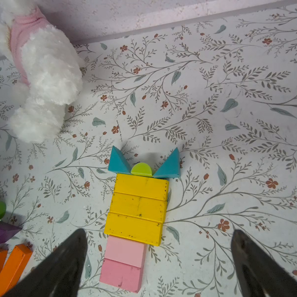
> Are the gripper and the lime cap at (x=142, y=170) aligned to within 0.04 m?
No
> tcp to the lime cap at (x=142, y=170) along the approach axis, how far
Looks like 157 mm.
